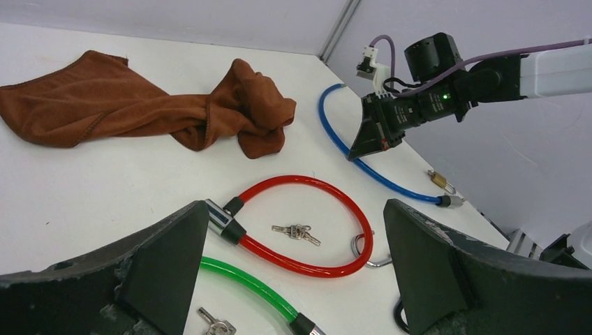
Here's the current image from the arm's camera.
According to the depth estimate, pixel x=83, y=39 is 48.4 centimeters from the camera.
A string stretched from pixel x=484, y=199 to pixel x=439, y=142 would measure 17.8 centimeters.
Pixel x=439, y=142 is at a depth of 79.6 centimeters.
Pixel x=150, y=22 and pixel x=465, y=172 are 79.4 centimeters apart.
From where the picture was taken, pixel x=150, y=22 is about 58.3 centimeters away.
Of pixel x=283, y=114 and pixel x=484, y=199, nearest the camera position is pixel x=283, y=114.
